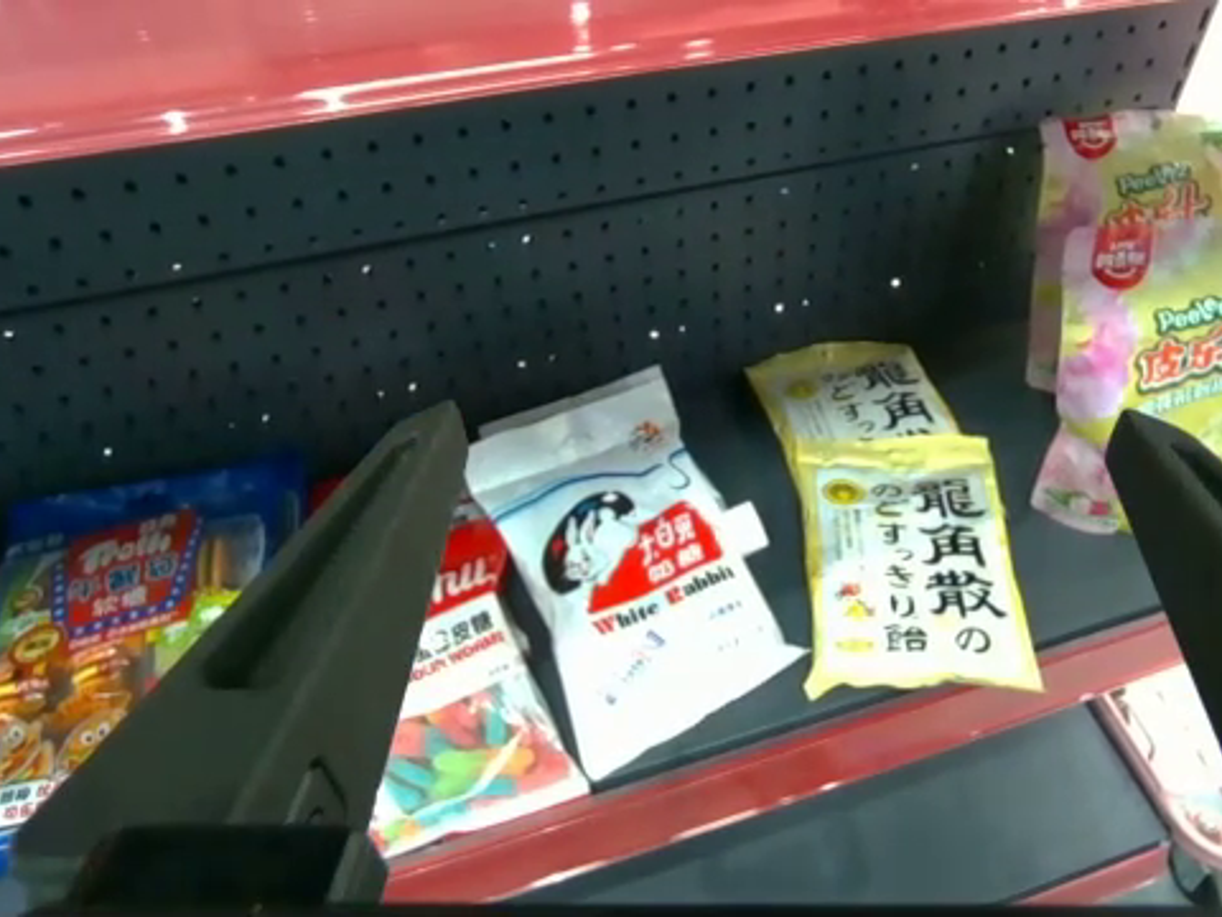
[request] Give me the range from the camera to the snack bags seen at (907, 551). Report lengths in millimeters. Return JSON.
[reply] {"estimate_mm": 517}
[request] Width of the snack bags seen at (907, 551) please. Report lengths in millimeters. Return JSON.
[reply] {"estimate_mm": 121}
